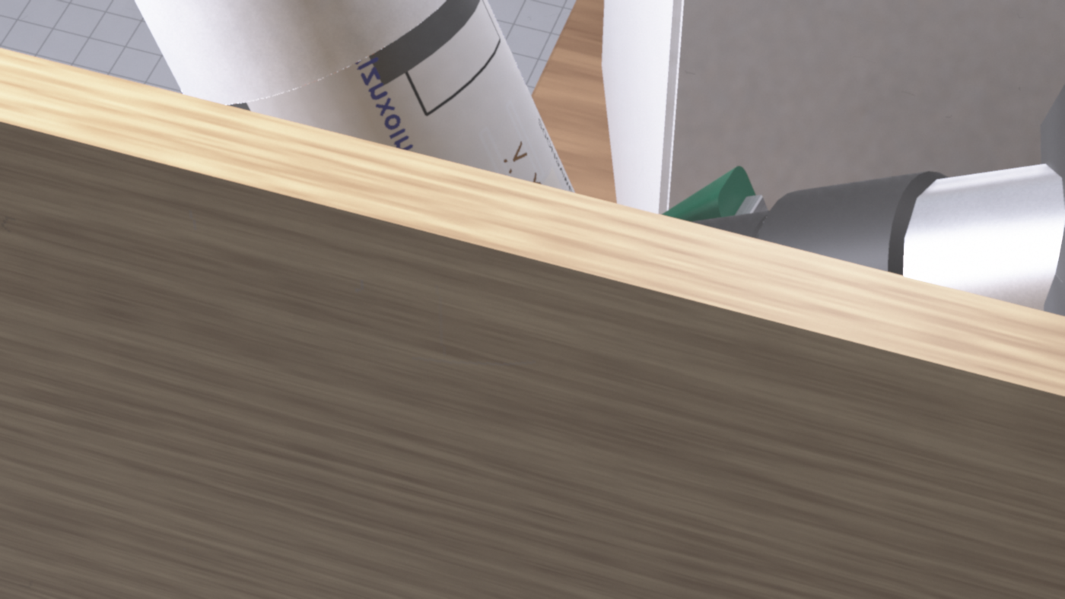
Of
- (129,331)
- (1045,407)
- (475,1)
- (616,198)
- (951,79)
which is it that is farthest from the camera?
(616,198)

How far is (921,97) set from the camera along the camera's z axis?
973 millimetres

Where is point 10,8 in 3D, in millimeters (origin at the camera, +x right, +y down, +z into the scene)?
(-478, -267, 2453)

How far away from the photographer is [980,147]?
0.995 m

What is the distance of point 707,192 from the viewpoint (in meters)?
0.794

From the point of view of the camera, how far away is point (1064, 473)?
535 mm

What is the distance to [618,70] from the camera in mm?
1170

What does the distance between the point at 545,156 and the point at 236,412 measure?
6.74 inches

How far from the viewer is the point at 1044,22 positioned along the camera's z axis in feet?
3.109

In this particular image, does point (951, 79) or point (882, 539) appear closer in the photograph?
point (882, 539)

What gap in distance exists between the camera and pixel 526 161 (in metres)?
0.744

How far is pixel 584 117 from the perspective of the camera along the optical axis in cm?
124.3

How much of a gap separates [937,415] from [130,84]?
184 mm

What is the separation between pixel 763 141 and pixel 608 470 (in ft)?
1.374

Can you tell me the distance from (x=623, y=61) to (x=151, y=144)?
0.602 m

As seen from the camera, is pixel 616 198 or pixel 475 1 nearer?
pixel 475 1

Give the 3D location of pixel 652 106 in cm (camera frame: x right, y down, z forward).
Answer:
(4.6, -7.4, 102.4)

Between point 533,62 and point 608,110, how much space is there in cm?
118.4

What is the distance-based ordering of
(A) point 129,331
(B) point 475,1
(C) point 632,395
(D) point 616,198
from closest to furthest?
(C) point 632,395, (A) point 129,331, (B) point 475,1, (D) point 616,198

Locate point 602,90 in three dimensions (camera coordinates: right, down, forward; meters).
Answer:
(0.033, -0.098, 1.254)

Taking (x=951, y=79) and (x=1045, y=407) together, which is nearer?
(x=1045, y=407)

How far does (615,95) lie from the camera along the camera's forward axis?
119.1 cm

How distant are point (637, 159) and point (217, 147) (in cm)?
54.8
